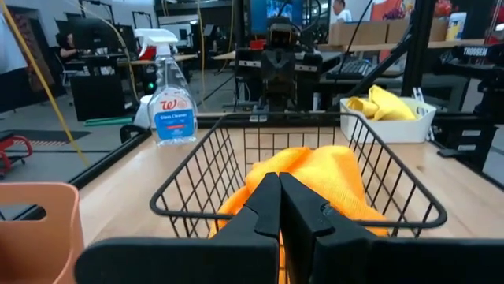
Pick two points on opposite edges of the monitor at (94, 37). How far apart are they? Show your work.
Physical size ~ 48.6 cm
Edges: (94, 18), (94, 49)
Size in pixels = 49 - 18 = 31 px
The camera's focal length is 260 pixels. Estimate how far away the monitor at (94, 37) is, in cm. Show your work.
Depth = focal length * physical size / size in pixels = 260 * 48.6 / 31 = 407.6 cm
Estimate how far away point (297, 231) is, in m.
0.075
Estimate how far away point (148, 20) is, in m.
5.121
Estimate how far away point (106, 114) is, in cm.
430.1
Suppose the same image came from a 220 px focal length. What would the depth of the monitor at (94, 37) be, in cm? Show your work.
Depth = focal length * physical size / size in pixels = 220 * 48.6 / 31 = 344.9 cm
